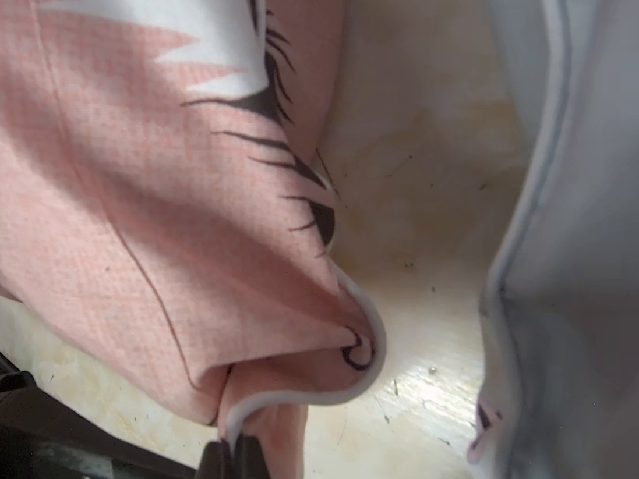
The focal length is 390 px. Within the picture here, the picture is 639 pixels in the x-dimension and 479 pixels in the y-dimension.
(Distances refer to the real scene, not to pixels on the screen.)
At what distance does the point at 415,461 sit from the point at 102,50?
177 millimetres

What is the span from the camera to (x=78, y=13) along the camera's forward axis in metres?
0.076

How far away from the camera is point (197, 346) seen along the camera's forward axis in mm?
96

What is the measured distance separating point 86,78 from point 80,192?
2.4 centimetres

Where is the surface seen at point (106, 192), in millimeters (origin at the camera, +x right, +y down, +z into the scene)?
(-51, -11, 86)

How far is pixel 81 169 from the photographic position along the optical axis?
0.084 meters

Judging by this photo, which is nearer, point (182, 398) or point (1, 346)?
point (182, 398)

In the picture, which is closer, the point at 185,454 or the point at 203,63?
the point at 203,63

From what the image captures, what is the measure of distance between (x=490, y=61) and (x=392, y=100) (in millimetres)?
34

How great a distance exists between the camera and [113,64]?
0.080m

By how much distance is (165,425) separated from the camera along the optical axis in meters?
0.255

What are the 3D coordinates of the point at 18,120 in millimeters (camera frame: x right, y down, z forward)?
(-70, -26, 79)

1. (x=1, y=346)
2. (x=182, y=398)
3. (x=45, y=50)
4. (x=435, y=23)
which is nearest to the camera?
(x=45, y=50)

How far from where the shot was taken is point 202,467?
0.080 metres

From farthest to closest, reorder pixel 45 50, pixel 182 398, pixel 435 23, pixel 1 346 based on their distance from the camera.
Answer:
pixel 1 346, pixel 435 23, pixel 182 398, pixel 45 50

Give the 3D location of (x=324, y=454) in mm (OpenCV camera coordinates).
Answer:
(1, 97, 192)

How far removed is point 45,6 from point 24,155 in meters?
0.031

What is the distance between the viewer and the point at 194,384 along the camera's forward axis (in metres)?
0.100

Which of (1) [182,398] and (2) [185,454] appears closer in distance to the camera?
(1) [182,398]

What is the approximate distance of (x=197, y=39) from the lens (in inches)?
3.27

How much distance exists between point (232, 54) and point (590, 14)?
7.2cm

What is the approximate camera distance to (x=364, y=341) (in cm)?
11.7
